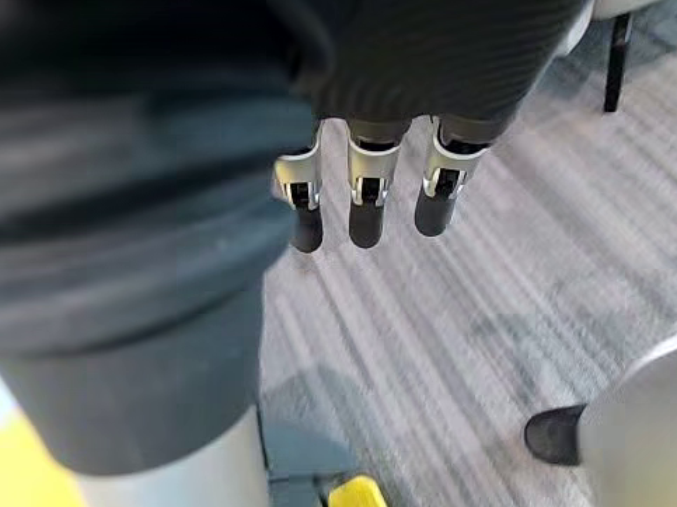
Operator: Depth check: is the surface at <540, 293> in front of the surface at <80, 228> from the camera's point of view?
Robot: no
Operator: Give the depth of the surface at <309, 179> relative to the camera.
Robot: roughly 13.9 cm
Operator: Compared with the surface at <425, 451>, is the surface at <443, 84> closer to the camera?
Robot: yes
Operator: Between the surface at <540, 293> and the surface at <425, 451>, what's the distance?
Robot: roughly 27.2 cm
